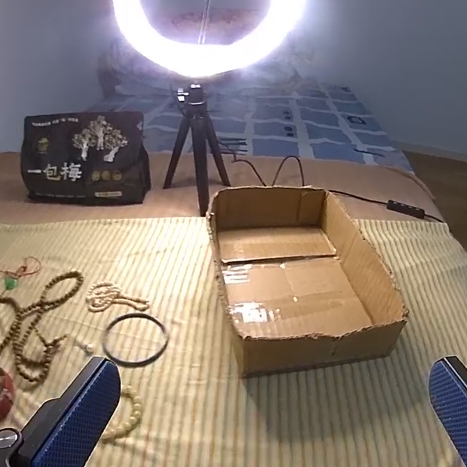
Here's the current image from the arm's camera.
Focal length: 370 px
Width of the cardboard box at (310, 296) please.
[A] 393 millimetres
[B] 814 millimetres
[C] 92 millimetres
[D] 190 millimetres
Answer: D
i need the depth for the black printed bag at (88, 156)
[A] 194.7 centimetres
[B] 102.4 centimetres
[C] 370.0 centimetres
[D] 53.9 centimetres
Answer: D
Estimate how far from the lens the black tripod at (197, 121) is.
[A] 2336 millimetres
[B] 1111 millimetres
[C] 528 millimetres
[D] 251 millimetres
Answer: C
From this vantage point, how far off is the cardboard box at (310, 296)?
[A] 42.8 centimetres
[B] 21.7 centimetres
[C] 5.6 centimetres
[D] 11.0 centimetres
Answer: A
